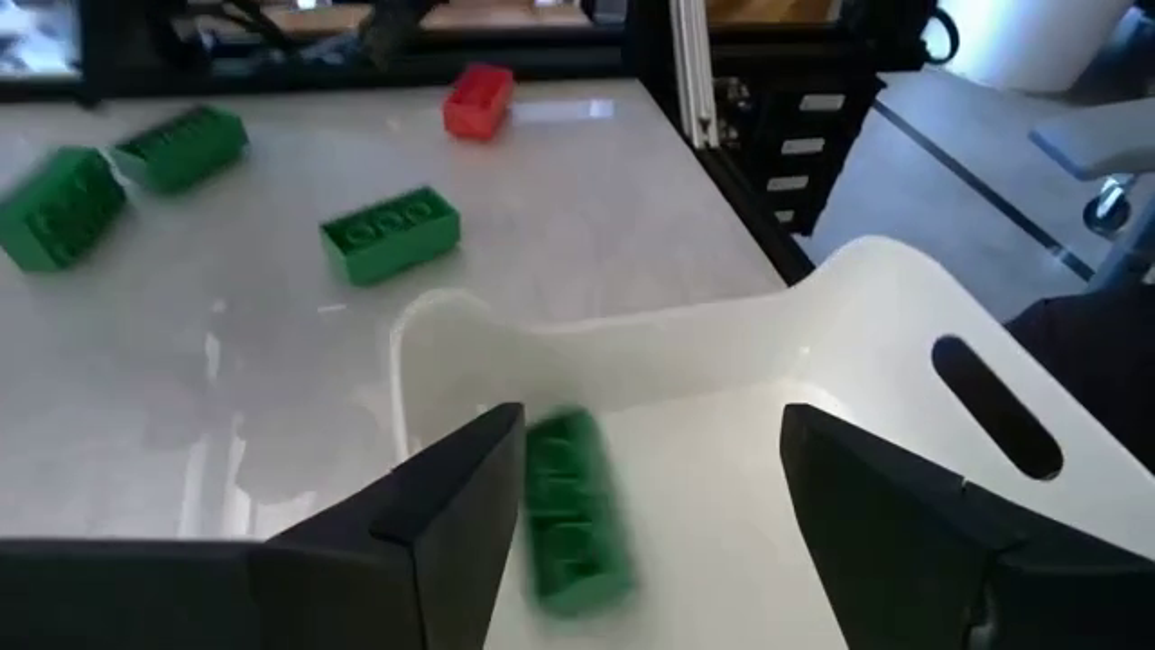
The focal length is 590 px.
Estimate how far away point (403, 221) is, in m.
0.313
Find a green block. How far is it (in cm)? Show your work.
Pixel: (574, 506)
Endpoints: (549, 415), (589, 610)
Size in pixels = sqrt((589 - 549)^2 + (610 - 415)^2) = 199 px
Real size ≈ 7.0 cm
Distance from the camera = focal length * real size / size in pixels = 590 * 7.0 / 199 = 20.8 cm
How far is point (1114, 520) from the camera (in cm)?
16.7
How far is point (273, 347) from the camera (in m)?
0.269
